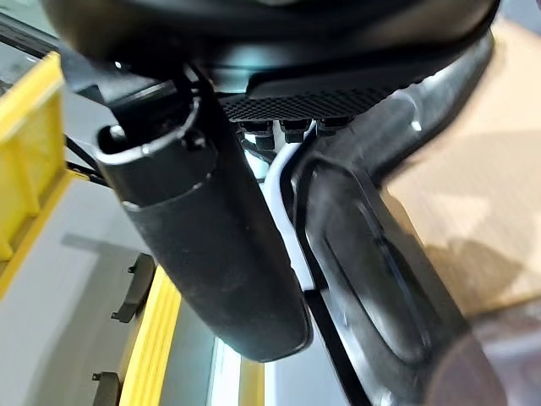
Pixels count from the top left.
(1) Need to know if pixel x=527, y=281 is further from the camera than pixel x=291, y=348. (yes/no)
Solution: Yes
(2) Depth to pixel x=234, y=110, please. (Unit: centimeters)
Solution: 6.8
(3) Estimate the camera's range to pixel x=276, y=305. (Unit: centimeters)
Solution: 7.4
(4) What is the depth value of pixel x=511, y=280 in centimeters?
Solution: 18.0
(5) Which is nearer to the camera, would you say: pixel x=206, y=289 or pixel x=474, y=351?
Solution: pixel x=206, y=289
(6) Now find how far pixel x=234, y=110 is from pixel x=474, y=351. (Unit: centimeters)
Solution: 21.5
